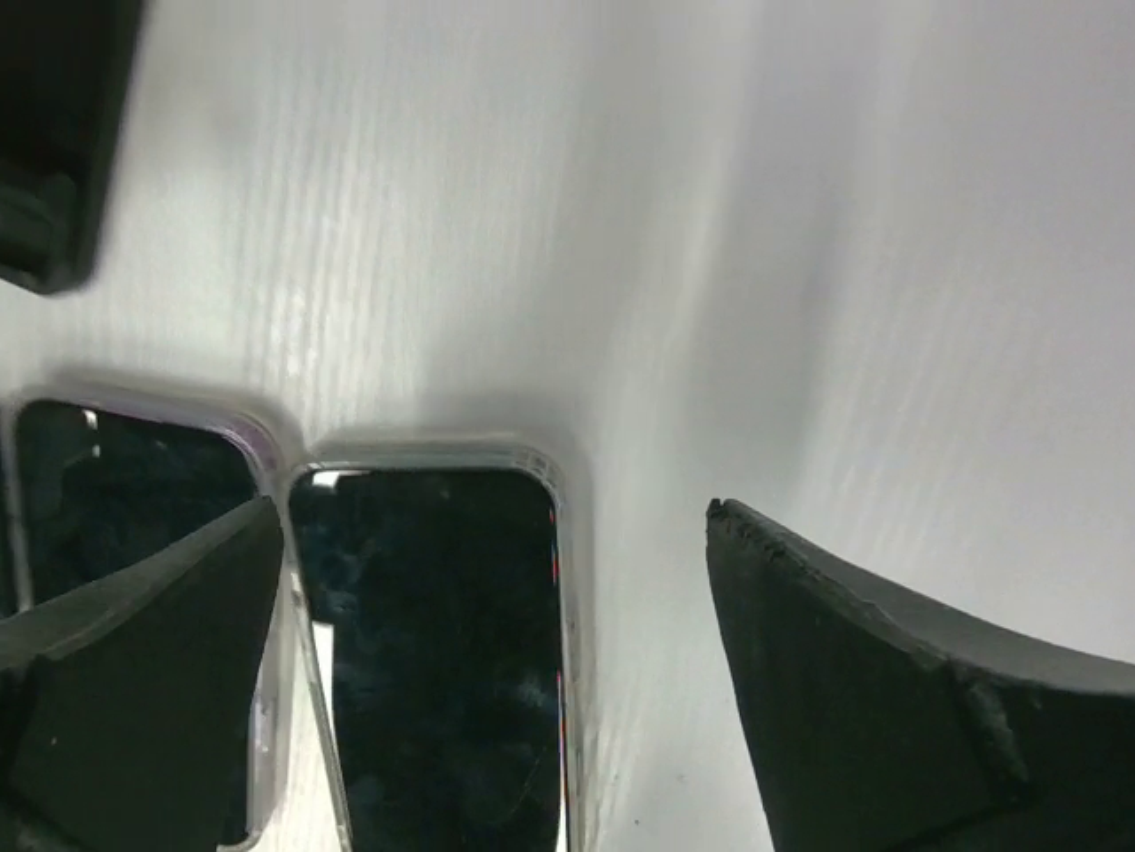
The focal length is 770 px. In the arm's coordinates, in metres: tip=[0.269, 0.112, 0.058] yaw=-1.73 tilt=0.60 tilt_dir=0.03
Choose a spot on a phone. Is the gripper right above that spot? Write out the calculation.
Phone: at (422, 528)
Where the gripper would land: (517, 439)
Offset right in the image ≈ -0.023 m
Offset up in the image ≈ -0.024 m
Image right, in the arm's axes = (cos(yaw), sin(yaw)) = (cos(-1.73), sin(-1.73)) = (-0.159, -0.987)
Image up, in the arm's axes = (-sin(yaw), cos(yaw)) = (0.987, -0.159)
Move = offset right × image right + offset up × image up = -0.023 × (-0.159, -0.987) + (-0.024) × (0.987, -0.159) = (-0.020, 0.027) m
Goal = tip + move = (0.269, 0.112) + (-0.020, 0.027) = (0.249, 0.139) m
Length of the move = √((-0.020)² + 0.027²) = 0.034 m
Lined up (within 0.02 m)? 0.034 ≥ 0.02, so no
